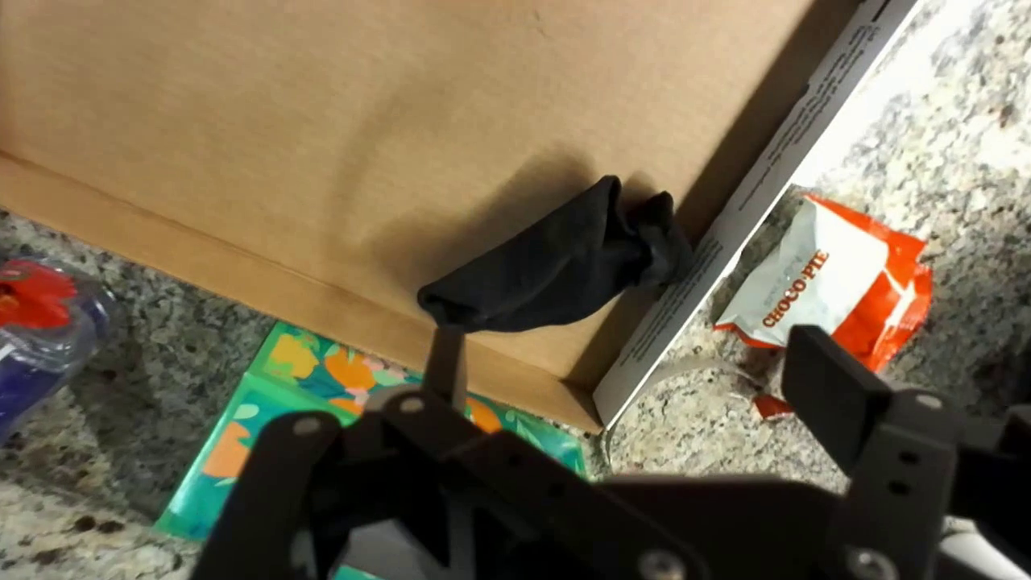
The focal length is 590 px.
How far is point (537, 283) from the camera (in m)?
0.315
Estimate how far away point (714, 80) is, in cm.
31.9
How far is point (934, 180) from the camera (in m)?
0.357
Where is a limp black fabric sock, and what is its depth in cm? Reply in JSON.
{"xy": [599, 248], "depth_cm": 32.4}
